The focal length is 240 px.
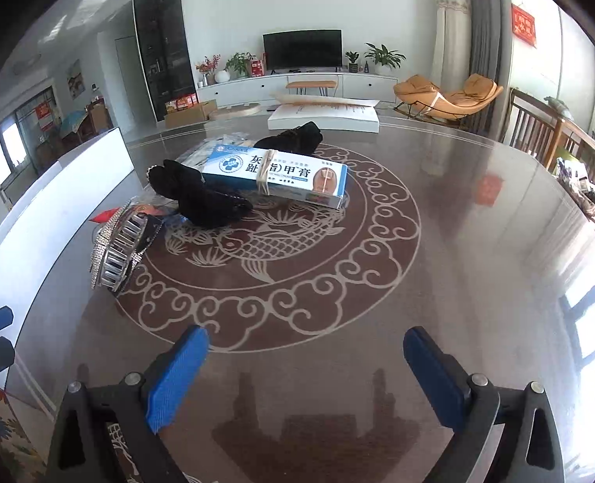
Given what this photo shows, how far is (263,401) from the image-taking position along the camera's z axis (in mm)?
118

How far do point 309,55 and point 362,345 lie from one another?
3016mm

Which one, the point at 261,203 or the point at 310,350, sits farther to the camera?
the point at 261,203

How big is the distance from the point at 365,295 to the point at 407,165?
0.224m

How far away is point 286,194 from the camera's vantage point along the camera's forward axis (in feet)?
0.762

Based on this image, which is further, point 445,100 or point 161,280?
point 445,100

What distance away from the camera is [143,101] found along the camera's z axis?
3.241 metres

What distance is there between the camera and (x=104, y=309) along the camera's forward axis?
16.9 centimetres

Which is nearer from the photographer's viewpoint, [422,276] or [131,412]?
[131,412]

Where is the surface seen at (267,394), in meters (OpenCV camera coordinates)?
(-0.018, 0.091, 0.121)

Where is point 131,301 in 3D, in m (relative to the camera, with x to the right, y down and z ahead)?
(-0.151, 0.051, 0.175)

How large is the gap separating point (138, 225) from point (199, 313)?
111 mm

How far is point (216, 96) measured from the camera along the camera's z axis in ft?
8.333

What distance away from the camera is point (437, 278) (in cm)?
16.9

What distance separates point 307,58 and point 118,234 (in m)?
2.946

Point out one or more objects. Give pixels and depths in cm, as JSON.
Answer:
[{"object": "blue medicine box", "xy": [276, 174], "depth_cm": 22.4}]

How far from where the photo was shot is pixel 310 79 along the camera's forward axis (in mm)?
2255

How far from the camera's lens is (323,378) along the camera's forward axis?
4.97 inches
